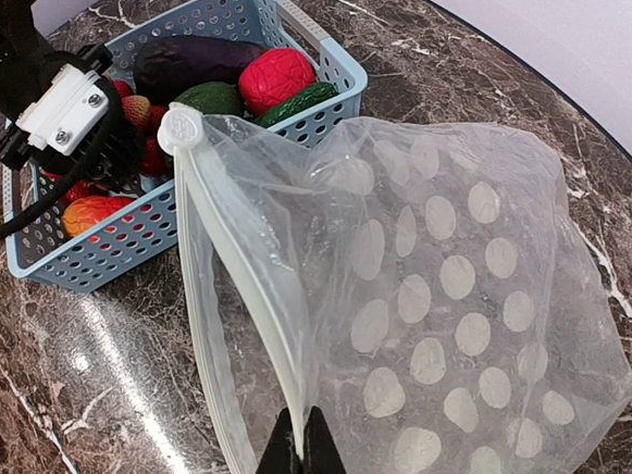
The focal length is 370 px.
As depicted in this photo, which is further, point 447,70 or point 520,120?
point 447,70

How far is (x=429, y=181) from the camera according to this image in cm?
28.2

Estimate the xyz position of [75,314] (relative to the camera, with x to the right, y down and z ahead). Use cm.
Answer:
(-21.1, 6.9, 27.6)

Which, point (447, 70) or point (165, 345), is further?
point (447, 70)

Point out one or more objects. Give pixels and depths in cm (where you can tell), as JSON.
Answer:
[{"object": "zipper", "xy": [239, 277]}, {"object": "eggplant", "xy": [196, 60], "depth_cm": 29.5}, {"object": "dotted zip-top bag", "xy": [451, 299], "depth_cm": 25.1}]

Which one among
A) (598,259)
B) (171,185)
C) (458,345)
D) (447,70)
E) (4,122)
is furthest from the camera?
(4,122)

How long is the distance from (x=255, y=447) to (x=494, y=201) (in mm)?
256

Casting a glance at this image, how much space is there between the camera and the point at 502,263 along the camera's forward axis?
258 mm

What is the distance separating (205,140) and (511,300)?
239 mm

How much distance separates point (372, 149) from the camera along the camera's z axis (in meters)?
0.287

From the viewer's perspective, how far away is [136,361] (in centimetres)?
25.9

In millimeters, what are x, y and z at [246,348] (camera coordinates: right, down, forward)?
(-49, 80, 255)

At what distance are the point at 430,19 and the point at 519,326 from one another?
0.362 m

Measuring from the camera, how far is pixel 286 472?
0.063m

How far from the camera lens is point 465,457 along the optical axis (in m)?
0.209

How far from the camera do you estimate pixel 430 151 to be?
29.3 cm

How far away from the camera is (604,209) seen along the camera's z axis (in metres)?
0.280

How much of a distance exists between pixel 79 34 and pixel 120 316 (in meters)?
0.482
